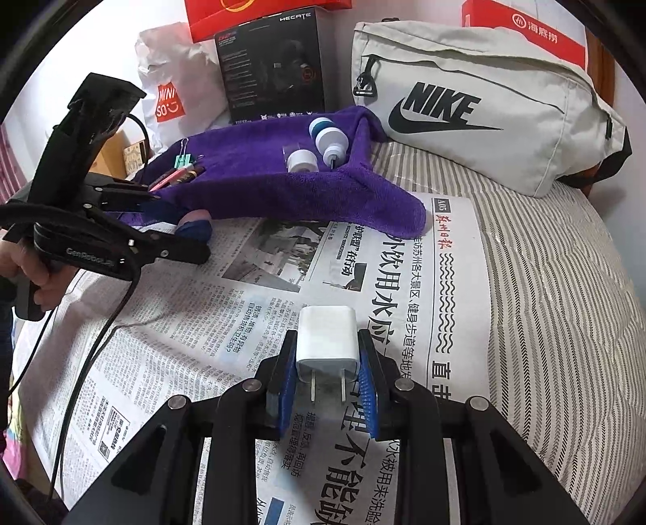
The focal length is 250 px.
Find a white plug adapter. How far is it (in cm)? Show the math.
Position in the image: (328, 339)
Edges: (296, 354), (359, 354)
Apparent size = 359 - 296 = 63 px
Real size ~ 2.6 cm
Distance = focal length * real size / apparent size = 250 * 2.6 / 63 = 10.3 cm
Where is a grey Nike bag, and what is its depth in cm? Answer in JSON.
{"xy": [479, 97], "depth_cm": 17.8}
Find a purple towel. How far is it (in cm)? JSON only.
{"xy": [245, 179], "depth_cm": 18.0}
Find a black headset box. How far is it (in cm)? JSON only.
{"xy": [270, 72], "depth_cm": 33.1}
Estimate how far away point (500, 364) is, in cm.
10.5
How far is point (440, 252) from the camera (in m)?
0.15
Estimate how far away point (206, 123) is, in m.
0.41
